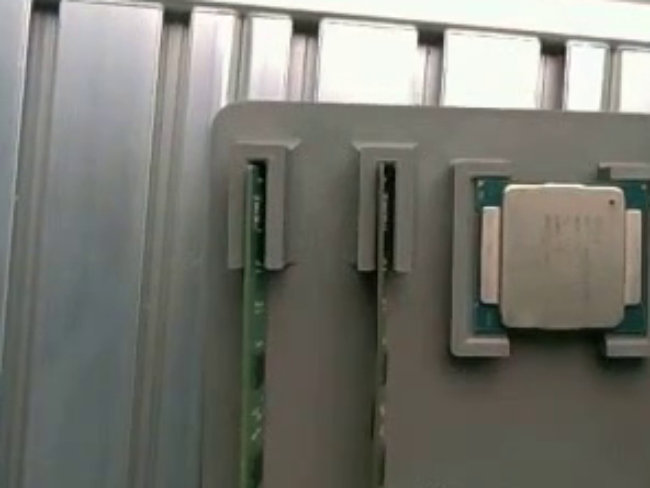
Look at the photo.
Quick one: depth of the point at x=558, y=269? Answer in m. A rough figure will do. Somewhere near 0.25m.
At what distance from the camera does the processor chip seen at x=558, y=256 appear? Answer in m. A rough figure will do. The camera is 0.25m from the processor chip seen at x=558, y=256.
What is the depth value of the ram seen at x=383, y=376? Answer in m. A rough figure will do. Estimated at 0.26m.
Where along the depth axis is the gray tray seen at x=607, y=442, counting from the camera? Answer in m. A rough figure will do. Maybe 0.27m.
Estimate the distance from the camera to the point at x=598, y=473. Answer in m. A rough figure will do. Around 0.27m.
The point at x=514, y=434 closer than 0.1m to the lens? Nope.
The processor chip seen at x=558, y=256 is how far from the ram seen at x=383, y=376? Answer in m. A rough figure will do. Somewhere around 0.06m.
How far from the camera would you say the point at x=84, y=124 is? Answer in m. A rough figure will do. 0.27m from the camera.
